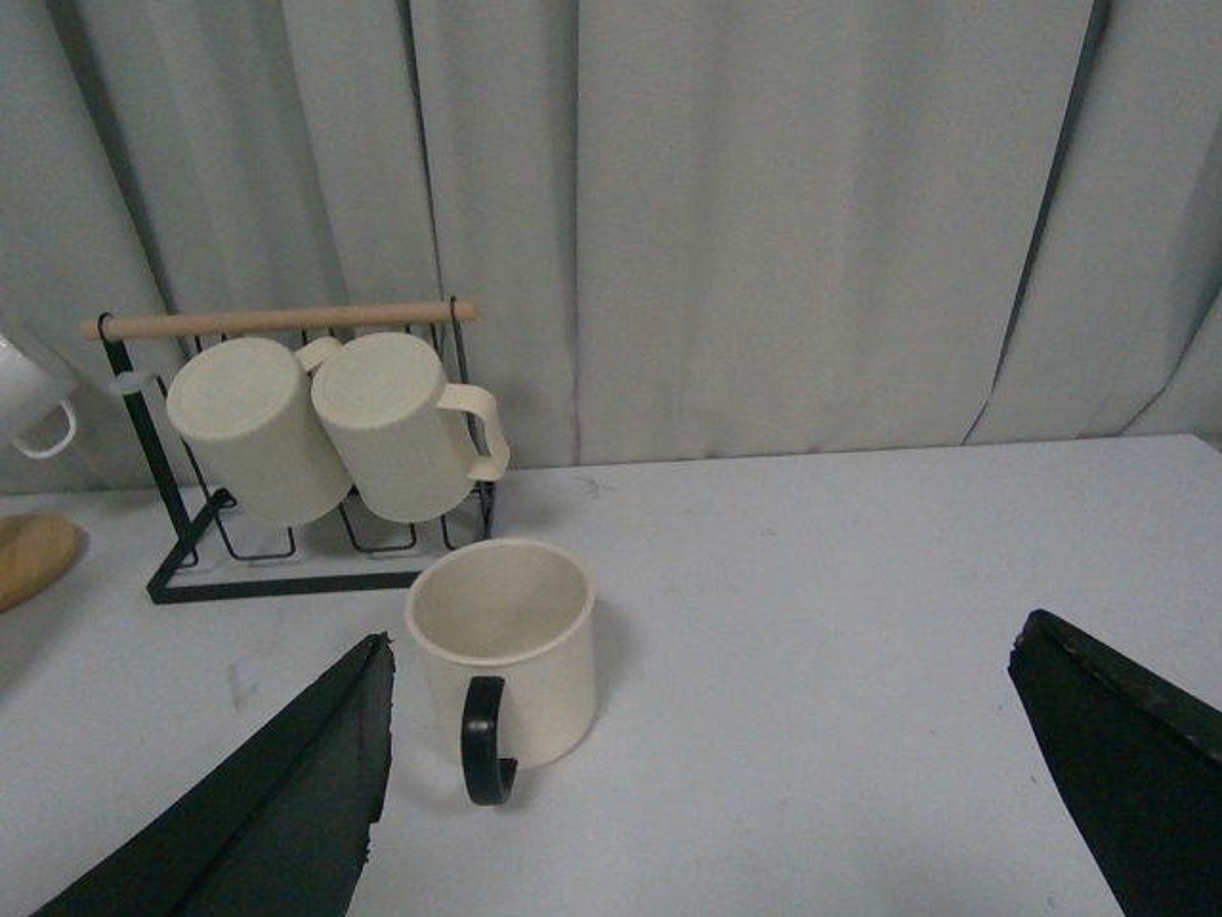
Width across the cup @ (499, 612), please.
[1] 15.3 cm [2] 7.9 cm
2
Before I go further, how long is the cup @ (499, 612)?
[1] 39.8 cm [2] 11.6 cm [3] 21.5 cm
2
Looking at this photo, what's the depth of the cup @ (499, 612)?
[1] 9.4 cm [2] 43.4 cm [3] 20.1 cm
2
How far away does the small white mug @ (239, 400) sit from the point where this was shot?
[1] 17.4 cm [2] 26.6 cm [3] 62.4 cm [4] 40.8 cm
4
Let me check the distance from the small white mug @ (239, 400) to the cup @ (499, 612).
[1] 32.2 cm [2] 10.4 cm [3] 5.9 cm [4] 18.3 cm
4
